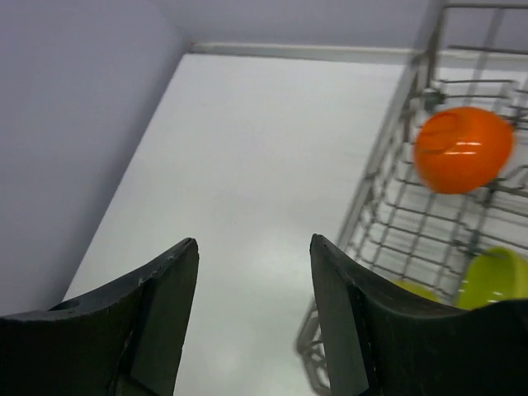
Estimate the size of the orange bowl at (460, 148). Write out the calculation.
Real size ~ 9.9 cm
Edge pixels: (463, 106), (463, 193)
Size in the image = 193 - 106 = 87 px
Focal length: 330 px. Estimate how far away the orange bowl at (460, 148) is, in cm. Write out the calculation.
Depth = focal length * real size / size in the image = 330 * 9.9 / 87 = 37.6 cm
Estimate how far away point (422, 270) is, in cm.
43.9
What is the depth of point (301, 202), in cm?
54.0
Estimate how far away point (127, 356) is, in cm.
7.5
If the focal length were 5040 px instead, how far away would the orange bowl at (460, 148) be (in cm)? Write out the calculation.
Depth = focal length * real size / size in the image = 5040 * 9.9 / 87 = 573.5 cm
